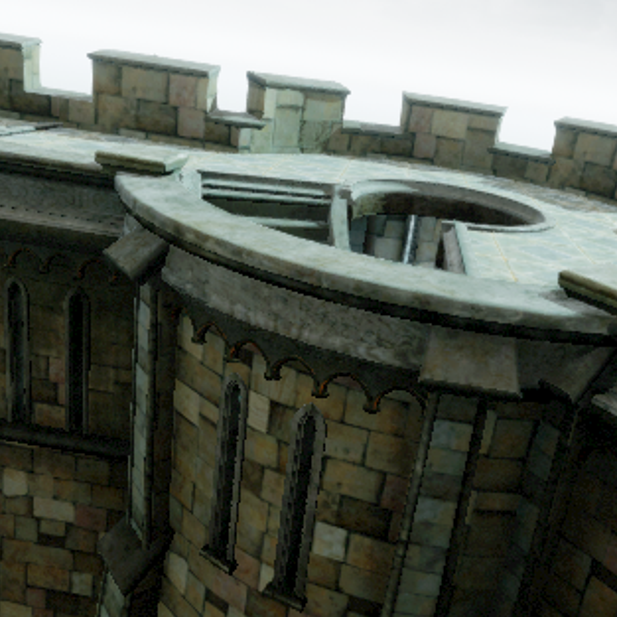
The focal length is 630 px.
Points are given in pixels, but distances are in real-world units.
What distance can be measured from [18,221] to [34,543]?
572 cm

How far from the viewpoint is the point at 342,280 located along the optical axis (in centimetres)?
579

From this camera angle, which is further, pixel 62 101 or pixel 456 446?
pixel 62 101

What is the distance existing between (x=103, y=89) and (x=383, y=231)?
266 inches

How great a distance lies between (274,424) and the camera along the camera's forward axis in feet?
23.4

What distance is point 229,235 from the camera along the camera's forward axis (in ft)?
21.6

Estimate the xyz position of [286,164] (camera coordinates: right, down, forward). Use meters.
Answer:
(-0.37, -2.76, 11.97)

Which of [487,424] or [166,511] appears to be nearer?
[487,424]

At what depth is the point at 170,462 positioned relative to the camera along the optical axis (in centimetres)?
869

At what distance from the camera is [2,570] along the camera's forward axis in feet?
38.7

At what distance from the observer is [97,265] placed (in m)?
9.74

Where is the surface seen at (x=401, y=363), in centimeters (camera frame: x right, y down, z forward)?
(90, 52, 599)

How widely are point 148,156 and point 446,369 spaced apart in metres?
5.34

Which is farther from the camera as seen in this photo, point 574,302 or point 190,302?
point 190,302

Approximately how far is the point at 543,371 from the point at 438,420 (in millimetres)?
1102

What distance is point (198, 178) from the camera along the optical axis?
978cm

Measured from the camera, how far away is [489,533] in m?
6.86

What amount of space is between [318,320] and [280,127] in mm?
7825

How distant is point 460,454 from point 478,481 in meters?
0.66

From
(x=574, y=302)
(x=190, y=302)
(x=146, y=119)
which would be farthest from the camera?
(x=146, y=119)

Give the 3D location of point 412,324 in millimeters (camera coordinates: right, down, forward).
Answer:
(1000, 139, 5862)

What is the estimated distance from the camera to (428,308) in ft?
18.4

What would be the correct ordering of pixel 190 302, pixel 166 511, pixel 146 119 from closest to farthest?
1. pixel 190 302
2. pixel 166 511
3. pixel 146 119
